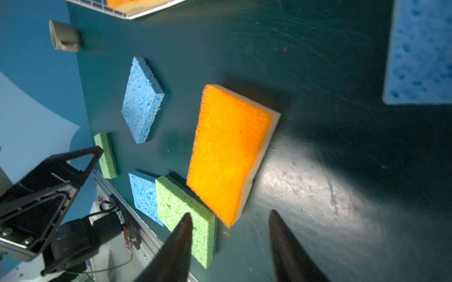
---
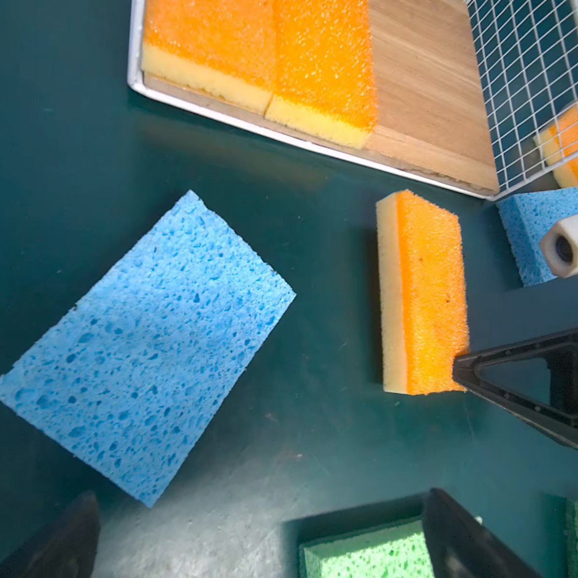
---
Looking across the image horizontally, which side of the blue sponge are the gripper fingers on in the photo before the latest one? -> right
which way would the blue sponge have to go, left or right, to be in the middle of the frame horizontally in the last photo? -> right
